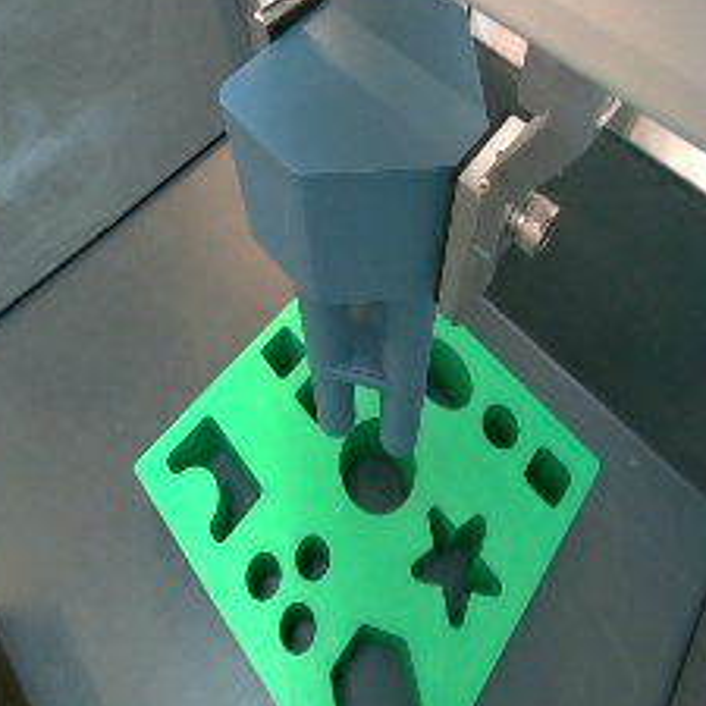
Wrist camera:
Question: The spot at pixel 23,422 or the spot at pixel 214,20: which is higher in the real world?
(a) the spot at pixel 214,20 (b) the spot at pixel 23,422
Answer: (a)

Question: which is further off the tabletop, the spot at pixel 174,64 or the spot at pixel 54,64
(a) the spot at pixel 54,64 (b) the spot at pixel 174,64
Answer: (a)

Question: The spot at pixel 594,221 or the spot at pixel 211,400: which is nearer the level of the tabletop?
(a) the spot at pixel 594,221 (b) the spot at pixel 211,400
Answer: (b)

